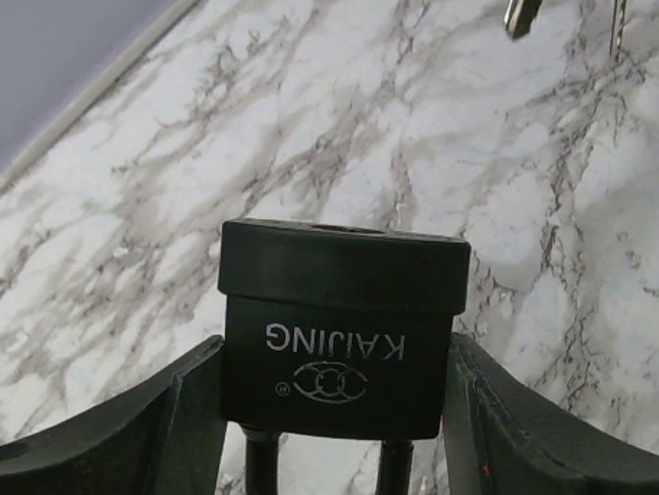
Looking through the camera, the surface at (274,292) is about 12.4 cm away.
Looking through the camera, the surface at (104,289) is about 37.9 cm away.
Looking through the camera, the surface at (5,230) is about 44.3 cm away.
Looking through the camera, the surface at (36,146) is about 49.8 cm away.
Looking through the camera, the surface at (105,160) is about 45.7 cm away.
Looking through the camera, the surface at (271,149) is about 41.1 cm away.
